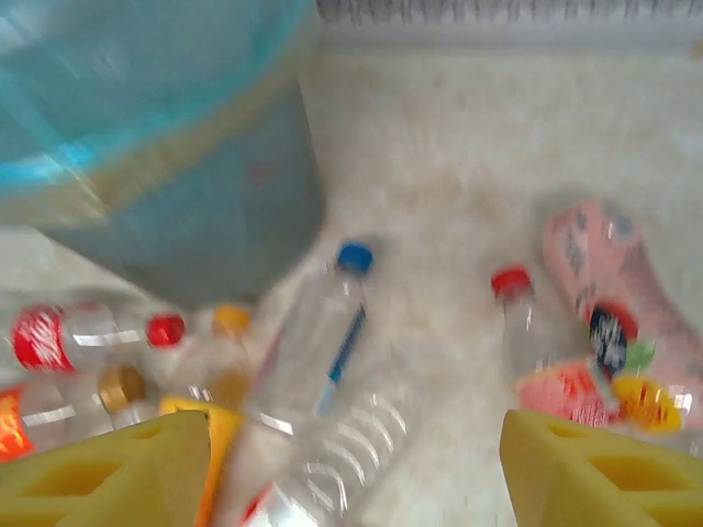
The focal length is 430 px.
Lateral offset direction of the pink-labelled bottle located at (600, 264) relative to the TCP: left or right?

right

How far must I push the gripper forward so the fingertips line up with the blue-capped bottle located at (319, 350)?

0.207 metres

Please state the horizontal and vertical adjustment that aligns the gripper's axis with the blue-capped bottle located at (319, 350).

left by 0.025 metres, then down by 0.132 metres

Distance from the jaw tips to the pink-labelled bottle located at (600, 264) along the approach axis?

0.211 metres

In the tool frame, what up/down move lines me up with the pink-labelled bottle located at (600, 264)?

down by 0.060 metres

